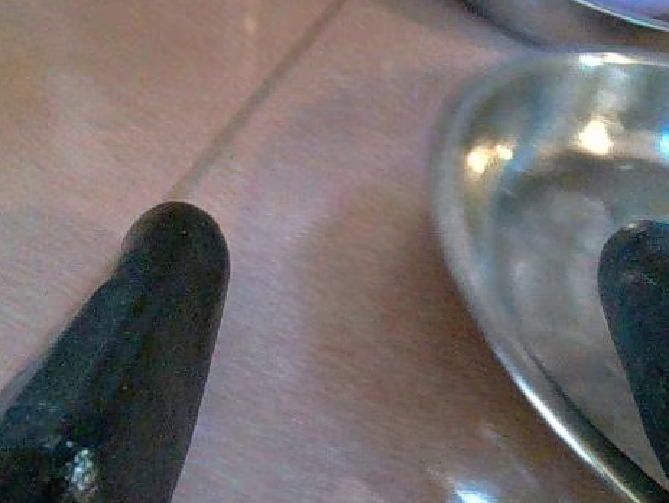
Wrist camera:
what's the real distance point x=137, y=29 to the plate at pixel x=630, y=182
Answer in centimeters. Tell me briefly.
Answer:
About 15.8 centimeters, straight-line.
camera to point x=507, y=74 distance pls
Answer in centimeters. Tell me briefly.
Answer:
The camera is 14.5 centimeters from point x=507, y=74.
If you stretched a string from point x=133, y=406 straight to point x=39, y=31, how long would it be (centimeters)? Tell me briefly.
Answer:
Roughly 15.5 centimeters.
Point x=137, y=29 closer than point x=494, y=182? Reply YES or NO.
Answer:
NO
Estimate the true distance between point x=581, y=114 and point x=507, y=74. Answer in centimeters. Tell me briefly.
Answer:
Around 3.4 centimeters, point to point.
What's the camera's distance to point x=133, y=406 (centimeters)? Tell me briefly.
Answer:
Somewhere near 6.4 centimeters.
